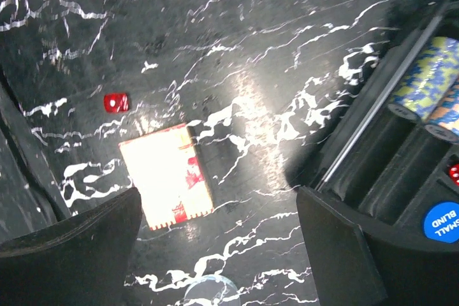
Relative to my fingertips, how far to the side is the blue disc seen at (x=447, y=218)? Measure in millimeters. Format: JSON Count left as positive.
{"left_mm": -243}

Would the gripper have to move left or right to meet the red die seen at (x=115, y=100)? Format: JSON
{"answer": "left"}

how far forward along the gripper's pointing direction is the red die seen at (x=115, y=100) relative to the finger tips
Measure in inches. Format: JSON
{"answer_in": 5.0}

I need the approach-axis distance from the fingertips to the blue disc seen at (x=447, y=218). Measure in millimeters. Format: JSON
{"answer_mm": 52}

